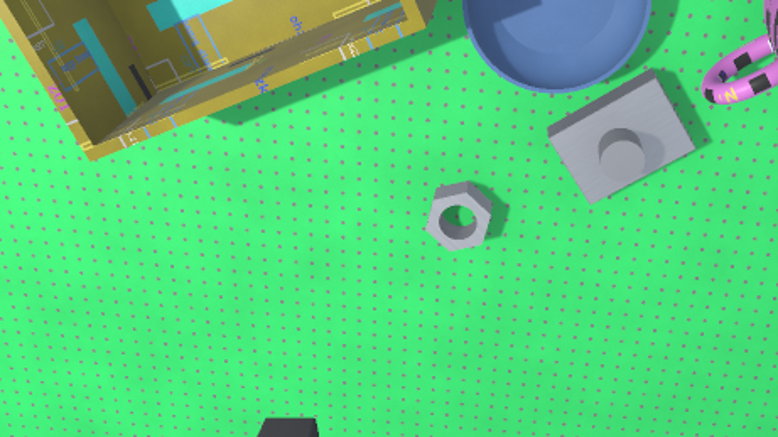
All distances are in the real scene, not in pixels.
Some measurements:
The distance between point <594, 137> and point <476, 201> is 0.072 m.
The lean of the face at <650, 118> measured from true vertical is 90 degrees.
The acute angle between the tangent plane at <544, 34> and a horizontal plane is 0 degrees.
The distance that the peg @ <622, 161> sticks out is 0.018 m.
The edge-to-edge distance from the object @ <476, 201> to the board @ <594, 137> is 0.049 m.
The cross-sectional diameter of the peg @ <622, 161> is 0.022 m.
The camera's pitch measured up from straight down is 27 degrees.
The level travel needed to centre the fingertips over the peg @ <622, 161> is 0.091 m.
